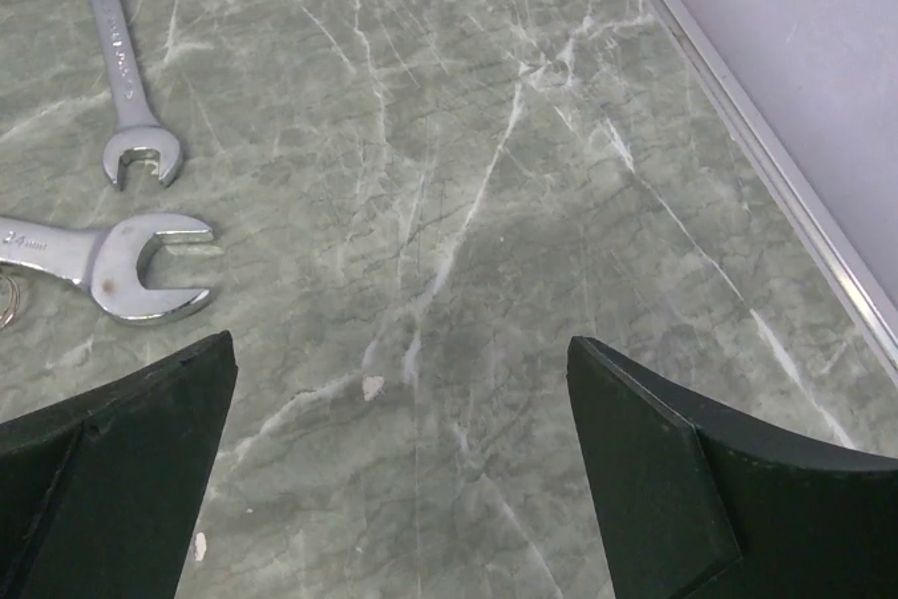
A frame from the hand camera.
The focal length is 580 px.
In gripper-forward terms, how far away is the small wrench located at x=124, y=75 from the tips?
16.3 cm

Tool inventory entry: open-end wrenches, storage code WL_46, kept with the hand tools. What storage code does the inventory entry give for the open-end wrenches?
The storage code for the open-end wrenches is WL_46.

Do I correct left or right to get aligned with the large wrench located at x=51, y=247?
left

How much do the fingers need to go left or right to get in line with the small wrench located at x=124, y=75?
13.6 cm to the left

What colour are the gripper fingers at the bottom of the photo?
Very dark, nearly black

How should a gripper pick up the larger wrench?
Close the fingers firmly across the flat sides of its handle and lift it steadily, since smooth metal can slip.

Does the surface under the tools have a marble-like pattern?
Yes, the surface has a veined, marble-like pattern.

